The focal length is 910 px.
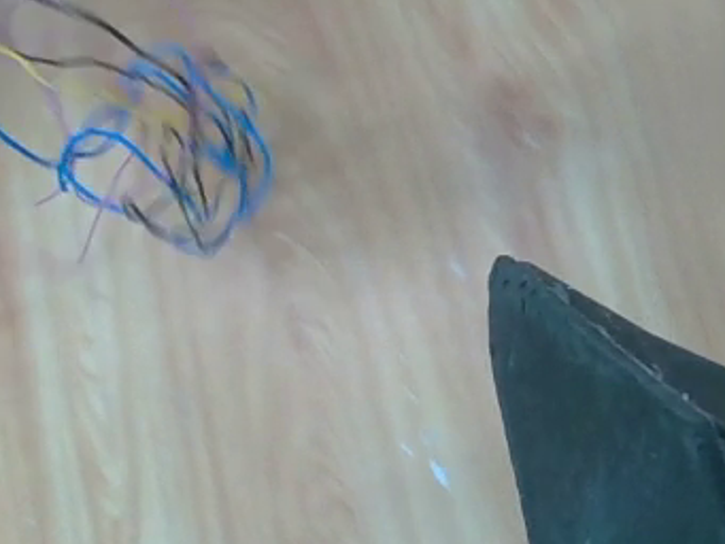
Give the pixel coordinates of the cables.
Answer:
[164, 147]

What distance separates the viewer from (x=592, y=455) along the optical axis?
109mm

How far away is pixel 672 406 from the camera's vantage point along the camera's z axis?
0.299ft

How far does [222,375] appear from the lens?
356mm

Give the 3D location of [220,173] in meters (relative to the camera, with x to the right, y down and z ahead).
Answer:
(-0.058, -0.040, 0.364)

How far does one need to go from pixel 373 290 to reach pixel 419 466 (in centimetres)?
6.3

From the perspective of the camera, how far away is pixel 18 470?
0.38 meters

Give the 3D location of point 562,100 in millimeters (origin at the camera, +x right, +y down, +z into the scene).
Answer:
(69, -60, 326)

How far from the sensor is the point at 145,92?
1.240 feet

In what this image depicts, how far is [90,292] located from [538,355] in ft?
0.94

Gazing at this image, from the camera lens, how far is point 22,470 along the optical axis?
14.94 inches

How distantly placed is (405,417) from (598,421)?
229mm

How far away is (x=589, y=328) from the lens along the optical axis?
0.372 feet

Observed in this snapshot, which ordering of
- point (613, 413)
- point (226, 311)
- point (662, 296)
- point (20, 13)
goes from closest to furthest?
point (613, 413), point (662, 296), point (226, 311), point (20, 13)

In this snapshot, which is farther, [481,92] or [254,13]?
[254,13]

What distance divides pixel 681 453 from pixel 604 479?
1.9 centimetres

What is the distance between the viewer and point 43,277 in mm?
385
